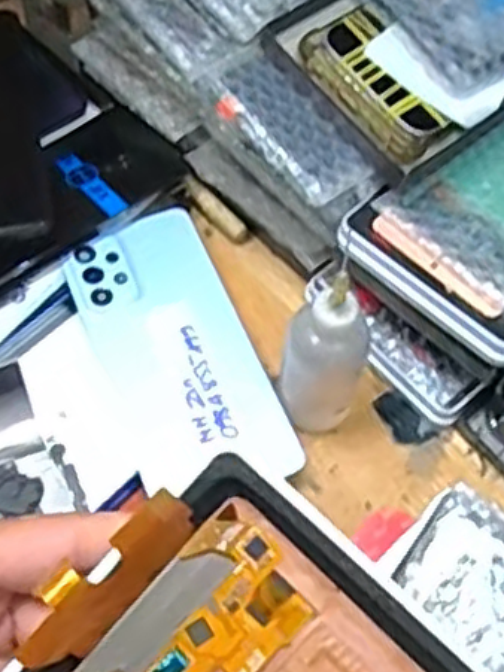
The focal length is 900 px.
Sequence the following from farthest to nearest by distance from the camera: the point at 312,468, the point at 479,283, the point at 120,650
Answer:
the point at 312,468 → the point at 479,283 → the point at 120,650

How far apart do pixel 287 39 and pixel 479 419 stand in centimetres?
20.3

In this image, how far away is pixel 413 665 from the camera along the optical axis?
0.266 meters

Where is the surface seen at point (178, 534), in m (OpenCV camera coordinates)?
(-0.021, 0.056, 0.262)

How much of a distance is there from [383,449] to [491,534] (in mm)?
98

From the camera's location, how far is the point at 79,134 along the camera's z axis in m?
0.483

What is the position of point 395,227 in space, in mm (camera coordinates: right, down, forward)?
(65, -49, 401)

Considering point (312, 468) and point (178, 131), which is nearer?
point (312, 468)

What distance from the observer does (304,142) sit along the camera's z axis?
1.304 feet

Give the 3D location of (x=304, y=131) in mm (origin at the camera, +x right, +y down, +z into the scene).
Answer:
(24, -93, 399)

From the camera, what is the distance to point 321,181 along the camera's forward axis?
0.392 m

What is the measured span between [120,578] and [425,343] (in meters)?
0.227

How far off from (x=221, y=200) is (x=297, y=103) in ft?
0.292

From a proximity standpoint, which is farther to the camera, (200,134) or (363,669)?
(200,134)

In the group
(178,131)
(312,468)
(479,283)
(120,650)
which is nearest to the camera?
(120,650)

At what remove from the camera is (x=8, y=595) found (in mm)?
275

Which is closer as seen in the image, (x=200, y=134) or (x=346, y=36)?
(x=346, y=36)

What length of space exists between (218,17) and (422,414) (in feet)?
0.704

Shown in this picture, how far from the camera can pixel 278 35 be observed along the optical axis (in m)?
0.407

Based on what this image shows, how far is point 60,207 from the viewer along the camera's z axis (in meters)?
0.486

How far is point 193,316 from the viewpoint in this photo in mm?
444

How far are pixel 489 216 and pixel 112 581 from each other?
23.5cm

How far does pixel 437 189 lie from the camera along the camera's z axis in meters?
0.407
